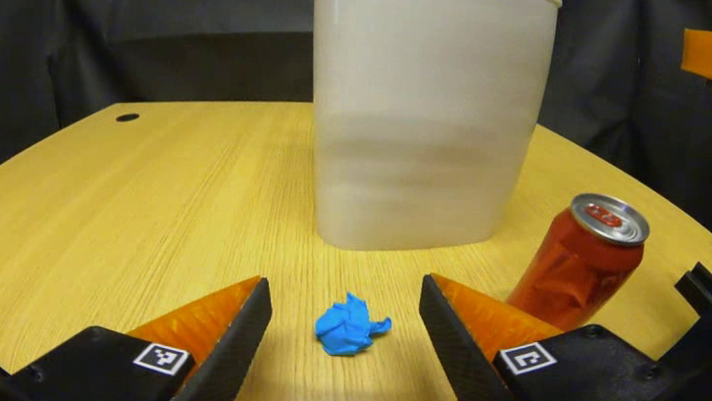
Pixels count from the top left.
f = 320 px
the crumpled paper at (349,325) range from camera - 0.182 meters
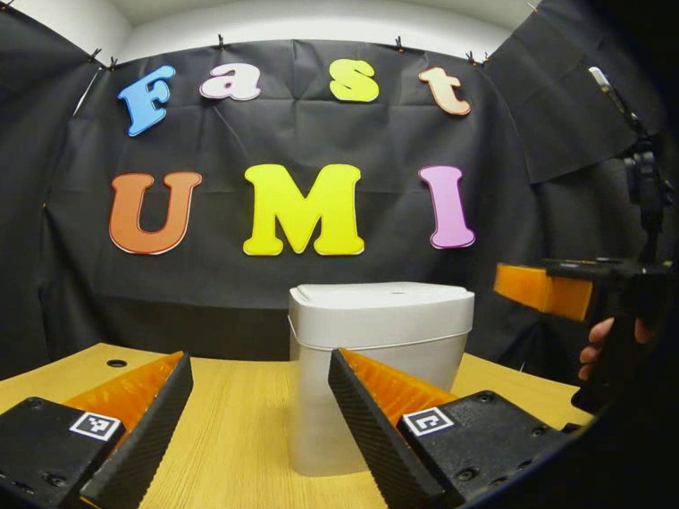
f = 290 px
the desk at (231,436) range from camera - 0.359 meters
